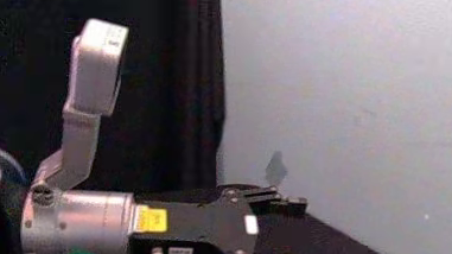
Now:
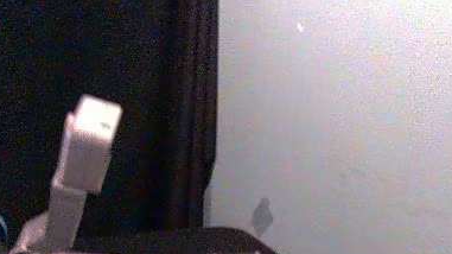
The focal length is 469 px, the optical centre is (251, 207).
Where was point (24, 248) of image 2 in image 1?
[41, 182]
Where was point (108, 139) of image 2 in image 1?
[116, 56]
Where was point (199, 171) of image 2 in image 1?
[210, 131]
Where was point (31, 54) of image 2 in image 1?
[32, 18]
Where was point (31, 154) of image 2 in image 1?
[41, 122]
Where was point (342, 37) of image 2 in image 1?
out of view
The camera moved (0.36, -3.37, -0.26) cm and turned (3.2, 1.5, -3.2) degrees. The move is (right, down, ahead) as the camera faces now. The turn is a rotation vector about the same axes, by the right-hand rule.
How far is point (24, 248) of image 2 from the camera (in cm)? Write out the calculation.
Match in image 1: (41, 182)
Lens distortion: small
With the camera's turn undone = (41, 182) rotated by (-3.2, -1.5, 3.2) degrees = (28, 196)
Shift in y = 196 − 248 = -52 px
Pixels from centre = 196 − 207 = -11 px
Depth = (focal length × move down − pixels from centre × move ahead) ÷ shift = (469 × (-3.37) − (-11) × (-0.26)) ÷ (-52) = (-1580.53 − 2.86) ÷ (-52) = -1583.39 ÷ (-52) = 30.4 cm
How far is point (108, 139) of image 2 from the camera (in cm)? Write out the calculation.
Match in image 1: (116, 56)
Lens distortion: small
With the camera's turn undone = (116, 56) rotated by (-3.2, -1.5, 3.2) degrees = (113, 76)
Shift in y = 76 − 139 = -63 px
Pixels from centre = 76 − 207 = -131 px
Depth = (focal length × move down − pixels from centre × move ahead) ÷ shift = (469 × (-3.37) − (-131) × (-0.26)) ÷ (-63) = (-1580.53 − 34.06) ÷ (-63) = -1614.59 ÷ (-63) = 25.6 cm
